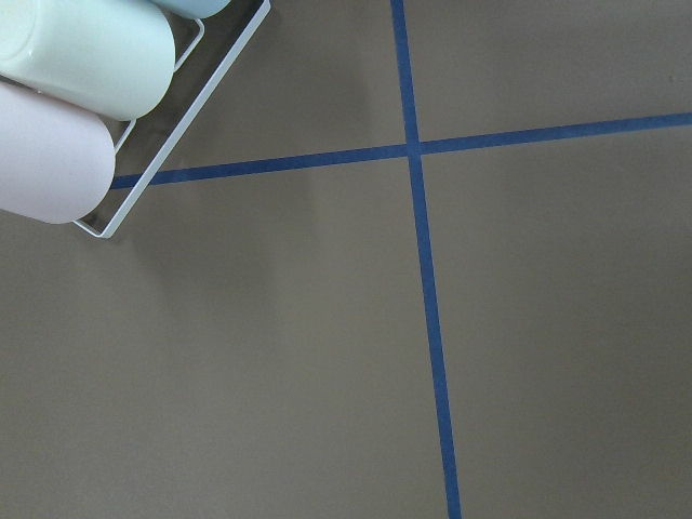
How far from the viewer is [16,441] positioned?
394 millimetres

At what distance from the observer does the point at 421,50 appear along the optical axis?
15.50 inches

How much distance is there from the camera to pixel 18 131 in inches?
9.83

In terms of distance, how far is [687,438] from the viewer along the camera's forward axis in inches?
15.03

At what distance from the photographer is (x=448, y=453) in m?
0.385

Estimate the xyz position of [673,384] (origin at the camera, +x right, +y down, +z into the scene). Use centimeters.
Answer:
(25.0, 9.3, 38.3)

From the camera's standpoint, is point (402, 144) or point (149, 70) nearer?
point (149, 70)

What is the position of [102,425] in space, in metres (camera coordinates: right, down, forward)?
(-0.191, 0.127, 0.392)

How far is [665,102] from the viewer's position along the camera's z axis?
387 millimetres

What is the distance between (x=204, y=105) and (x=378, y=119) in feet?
0.451

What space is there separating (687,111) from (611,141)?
2.48 inches

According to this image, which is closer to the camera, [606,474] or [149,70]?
[149,70]

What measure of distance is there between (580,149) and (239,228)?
0.271 m

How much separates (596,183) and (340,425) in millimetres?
272

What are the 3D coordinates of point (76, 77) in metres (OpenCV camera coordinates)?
(-0.142, -0.097, 0.263)

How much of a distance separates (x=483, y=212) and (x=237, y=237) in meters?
0.193

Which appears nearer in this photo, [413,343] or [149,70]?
[149,70]

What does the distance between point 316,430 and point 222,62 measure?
29.3 centimetres

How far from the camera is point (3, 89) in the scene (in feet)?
0.812

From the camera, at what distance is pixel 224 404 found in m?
0.391

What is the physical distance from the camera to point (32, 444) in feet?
1.290
